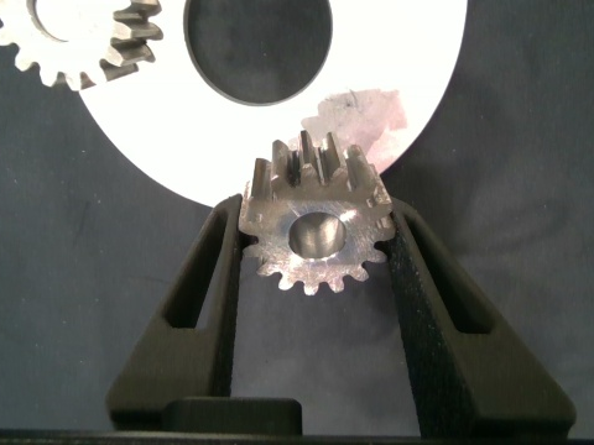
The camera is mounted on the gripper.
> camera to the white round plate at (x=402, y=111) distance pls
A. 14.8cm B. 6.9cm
A
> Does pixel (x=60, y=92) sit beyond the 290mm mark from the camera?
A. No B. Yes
A
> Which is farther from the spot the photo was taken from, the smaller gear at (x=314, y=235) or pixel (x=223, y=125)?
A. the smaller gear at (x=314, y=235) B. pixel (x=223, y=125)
B
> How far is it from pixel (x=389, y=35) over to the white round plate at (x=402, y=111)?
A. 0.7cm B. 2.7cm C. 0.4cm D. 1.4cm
B
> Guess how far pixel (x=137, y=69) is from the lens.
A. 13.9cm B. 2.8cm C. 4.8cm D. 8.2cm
A
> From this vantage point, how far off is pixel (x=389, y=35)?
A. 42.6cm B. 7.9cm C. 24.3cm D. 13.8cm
D
